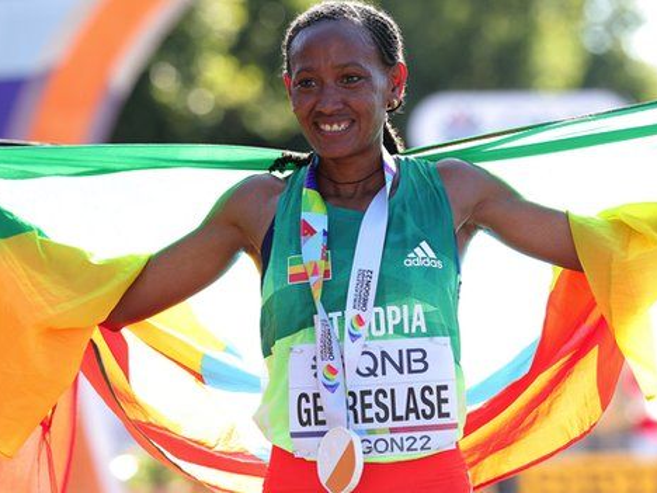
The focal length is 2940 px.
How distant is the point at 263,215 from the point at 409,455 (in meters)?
0.83

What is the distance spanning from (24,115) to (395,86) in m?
13.3

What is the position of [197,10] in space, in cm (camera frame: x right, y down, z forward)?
(-218, -392, 4901)

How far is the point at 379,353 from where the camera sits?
23.8ft

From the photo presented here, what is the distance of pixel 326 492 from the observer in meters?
7.18

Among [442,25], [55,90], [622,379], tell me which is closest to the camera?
[55,90]

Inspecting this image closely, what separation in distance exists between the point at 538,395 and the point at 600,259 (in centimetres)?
128

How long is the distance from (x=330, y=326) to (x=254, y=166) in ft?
6.70

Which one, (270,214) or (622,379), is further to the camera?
(622,379)

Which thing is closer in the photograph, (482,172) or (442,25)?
(482,172)

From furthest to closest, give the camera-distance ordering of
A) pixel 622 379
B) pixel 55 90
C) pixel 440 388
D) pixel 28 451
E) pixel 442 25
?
pixel 442 25 > pixel 622 379 > pixel 55 90 > pixel 28 451 > pixel 440 388

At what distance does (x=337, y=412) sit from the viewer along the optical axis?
7.18 metres

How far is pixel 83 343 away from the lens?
813 cm

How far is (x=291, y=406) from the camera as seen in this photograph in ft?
24.1

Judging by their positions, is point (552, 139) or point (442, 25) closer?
point (552, 139)

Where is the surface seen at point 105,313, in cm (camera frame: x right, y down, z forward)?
(-60, 18, 796)

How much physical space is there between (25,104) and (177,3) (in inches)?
57.1

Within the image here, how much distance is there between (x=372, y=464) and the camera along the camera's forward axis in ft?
23.7

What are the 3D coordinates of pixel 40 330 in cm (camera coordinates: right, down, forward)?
(-79, 23, 809)

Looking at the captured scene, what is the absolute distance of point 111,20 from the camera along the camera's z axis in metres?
20.9

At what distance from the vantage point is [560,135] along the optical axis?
9.16 meters

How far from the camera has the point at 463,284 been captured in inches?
384

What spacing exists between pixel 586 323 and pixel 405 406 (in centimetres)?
184
